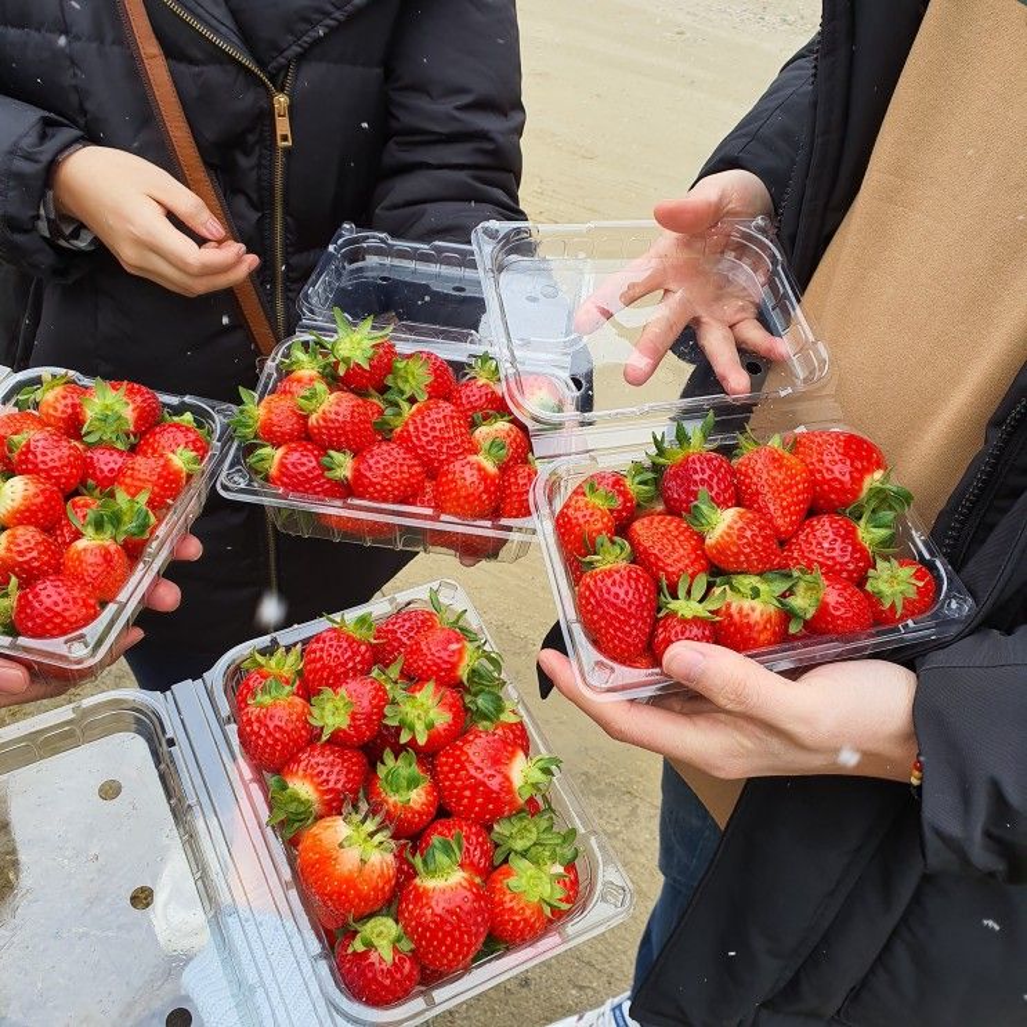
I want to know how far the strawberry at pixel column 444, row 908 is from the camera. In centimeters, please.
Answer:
59.7cm
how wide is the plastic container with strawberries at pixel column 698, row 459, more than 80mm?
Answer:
yes
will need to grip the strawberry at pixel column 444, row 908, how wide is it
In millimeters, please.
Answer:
35mm
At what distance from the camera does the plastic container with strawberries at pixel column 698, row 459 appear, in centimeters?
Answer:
64.8cm
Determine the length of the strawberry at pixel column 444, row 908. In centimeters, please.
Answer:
5.2cm
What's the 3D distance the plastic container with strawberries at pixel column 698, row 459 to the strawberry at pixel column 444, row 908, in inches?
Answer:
8.4in
